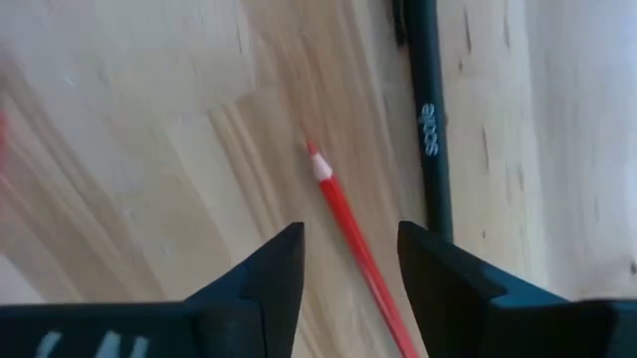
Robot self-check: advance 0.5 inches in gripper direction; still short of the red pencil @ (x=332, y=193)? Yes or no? Yes.
